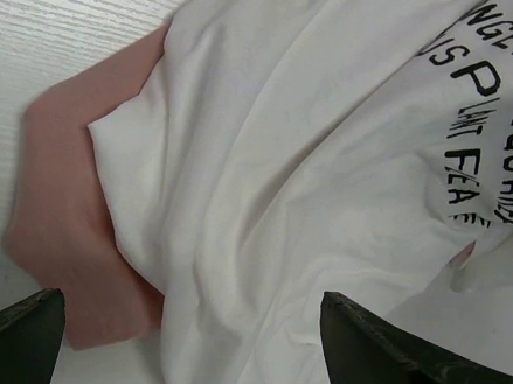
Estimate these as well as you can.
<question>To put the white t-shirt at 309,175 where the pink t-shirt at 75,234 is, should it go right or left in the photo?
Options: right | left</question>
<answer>left</answer>
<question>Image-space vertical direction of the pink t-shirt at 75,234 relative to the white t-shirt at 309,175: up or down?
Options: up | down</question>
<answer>down</answer>
